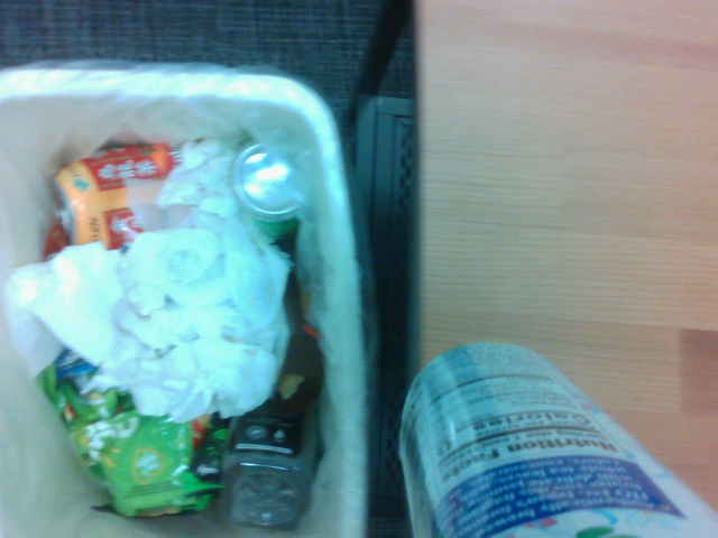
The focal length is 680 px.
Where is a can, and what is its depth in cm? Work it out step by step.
Pixel: (95, 213)
Endpoints: (113, 148), (125, 242)
Size in pixels = √((125 - 113)² + (242 - 148)²) = 95 px
Real size ≈ 6.5 cm
Distance from the camera = focal length · real size / size in pixels = 680 · 6.5 / 95 = 46.5 cm
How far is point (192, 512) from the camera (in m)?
0.484
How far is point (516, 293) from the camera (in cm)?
33.8
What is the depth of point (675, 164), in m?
0.343
